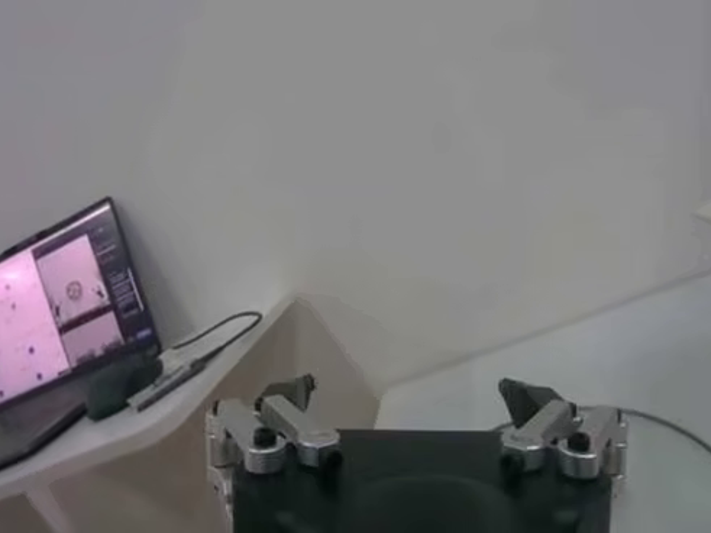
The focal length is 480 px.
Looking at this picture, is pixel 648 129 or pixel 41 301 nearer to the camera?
pixel 648 129

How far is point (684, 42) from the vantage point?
533 millimetres

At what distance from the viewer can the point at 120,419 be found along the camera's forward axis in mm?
477

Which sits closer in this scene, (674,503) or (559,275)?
(674,503)

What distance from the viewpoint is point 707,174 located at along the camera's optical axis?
566 mm

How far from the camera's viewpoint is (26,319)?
0.802 m

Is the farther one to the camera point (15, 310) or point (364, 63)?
point (15, 310)

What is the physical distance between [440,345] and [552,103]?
0.368 m

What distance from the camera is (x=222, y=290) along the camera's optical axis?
768 millimetres

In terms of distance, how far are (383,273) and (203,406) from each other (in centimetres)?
39.8

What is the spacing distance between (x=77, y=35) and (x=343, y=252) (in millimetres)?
488

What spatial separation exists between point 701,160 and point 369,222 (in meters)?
0.436

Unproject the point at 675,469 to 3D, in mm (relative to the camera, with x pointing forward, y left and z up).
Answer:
(366, -261, -166)

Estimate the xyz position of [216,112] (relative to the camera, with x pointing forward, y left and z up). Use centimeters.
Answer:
(68.9, 19.5, 21.8)

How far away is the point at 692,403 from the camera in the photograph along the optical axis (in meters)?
0.419

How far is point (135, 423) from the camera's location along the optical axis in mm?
444

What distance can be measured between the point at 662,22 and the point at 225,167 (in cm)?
59.6

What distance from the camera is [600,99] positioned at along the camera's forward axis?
0.572m

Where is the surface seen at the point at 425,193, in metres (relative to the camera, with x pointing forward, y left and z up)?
(0.655, -0.097, 0.101)

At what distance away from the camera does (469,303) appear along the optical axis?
2.238ft

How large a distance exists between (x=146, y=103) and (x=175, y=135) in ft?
0.196

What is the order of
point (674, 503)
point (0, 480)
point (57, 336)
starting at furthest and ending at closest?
point (57, 336), point (0, 480), point (674, 503)

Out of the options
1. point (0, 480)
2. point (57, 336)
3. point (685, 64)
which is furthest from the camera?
point (57, 336)
